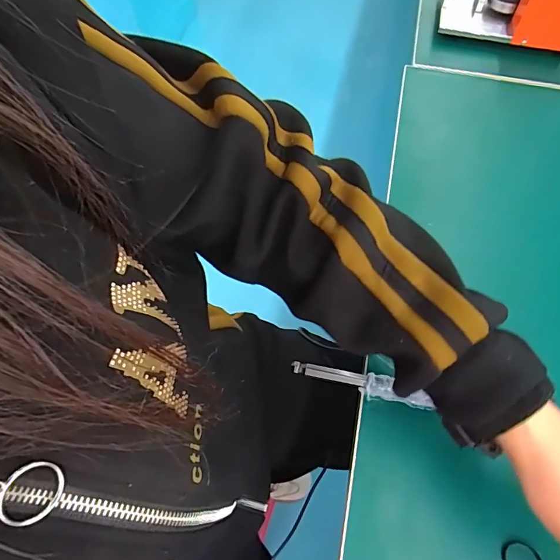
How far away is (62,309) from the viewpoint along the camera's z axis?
0.499 ft

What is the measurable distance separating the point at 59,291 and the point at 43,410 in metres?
0.042

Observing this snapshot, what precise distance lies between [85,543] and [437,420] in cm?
26.4

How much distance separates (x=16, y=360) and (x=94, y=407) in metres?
0.033

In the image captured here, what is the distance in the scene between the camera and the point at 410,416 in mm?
337

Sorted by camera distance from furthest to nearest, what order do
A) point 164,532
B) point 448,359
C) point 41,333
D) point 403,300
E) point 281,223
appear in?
point 281,223 > point 403,300 > point 448,359 > point 164,532 > point 41,333

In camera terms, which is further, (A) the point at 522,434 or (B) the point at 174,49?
(B) the point at 174,49

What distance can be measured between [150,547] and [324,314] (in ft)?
0.507

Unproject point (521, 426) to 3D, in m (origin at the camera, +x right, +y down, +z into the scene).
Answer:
(0.132, 0.080, 0.212)

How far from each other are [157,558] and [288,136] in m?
0.243

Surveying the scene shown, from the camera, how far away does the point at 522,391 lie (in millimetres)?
217

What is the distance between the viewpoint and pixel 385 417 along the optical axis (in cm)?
33.8

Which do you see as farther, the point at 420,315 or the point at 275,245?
the point at 275,245

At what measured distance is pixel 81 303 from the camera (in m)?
0.157

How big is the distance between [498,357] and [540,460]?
56 millimetres

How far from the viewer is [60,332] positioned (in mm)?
153

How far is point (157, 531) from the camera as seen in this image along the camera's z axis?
193mm

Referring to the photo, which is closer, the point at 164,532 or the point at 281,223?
the point at 164,532

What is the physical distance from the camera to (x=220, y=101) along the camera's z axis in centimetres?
22.3

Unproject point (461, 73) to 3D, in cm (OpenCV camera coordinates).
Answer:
(25.6, -28.9, 55.0)

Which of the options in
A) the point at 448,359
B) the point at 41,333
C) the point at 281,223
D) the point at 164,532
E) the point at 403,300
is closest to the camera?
the point at 41,333

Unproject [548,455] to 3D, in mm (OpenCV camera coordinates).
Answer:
(142, 93, 205)

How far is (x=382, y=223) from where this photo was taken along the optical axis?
0.810 feet
